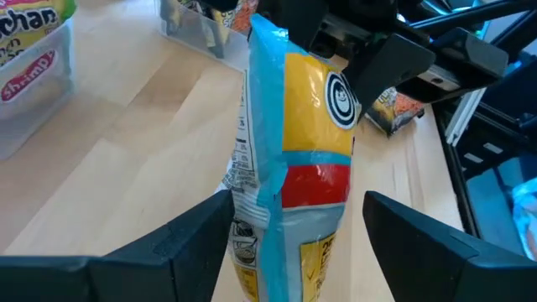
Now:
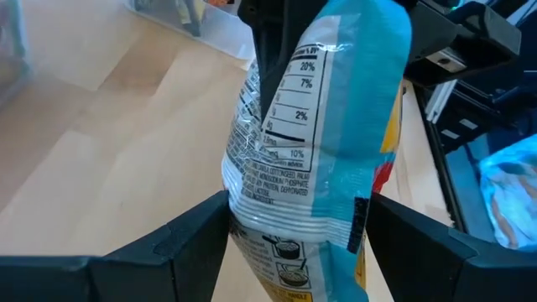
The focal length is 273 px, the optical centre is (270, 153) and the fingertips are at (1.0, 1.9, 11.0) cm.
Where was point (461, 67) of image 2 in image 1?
[455, 87]
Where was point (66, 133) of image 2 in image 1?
[98, 144]
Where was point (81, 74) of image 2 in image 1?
[116, 91]
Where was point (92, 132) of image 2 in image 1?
[122, 144]
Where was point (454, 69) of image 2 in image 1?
[449, 88]
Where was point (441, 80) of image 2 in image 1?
[439, 98]
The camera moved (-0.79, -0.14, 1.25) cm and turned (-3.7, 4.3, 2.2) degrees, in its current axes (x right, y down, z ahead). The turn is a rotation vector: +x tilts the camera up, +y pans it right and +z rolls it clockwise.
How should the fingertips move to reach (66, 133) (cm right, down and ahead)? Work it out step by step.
Match in image 1: (98, 144)
Lens distortion: small
Corrected for the turn = (98, 144) rotated by (3.7, -4.3, -2.2) degrees = (67, 133)
Shift in x = 67 - 66 = 1 px, too small to triangulate
Estimated depth: about 23.2 cm
Right of the camera: about -17.6 cm
Down from the camera: about -1.7 cm
Offset = (right, down, depth) - fingertips = (-17.6, -1.7, 23.2) - (1.0, 1.9, 11.0) = (-18.6, -3.6, 12.2) cm
Between the fingers? no
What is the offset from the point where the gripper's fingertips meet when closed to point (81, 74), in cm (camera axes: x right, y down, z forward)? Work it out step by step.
Match in image 1: (116, 91)
Lens distortion: small
Corrected for the turn = (116, 91) rotated by (3.7, -4.3, -2.2) degrees = (82, 75)
Shift in x = 82 - 81 = 1 px, too small to triangulate
Estimated depth: about 26.6 cm
Right of the camera: about -18.7 cm
Down from the camera: about -7.9 cm
Offset = (right, down, depth) - fingertips = (-18.7, -7.9, 26.6) - (1.0, 1.9, 11.0) = (-19.7, -9.8, 15.6) cm
Between the fingers? no
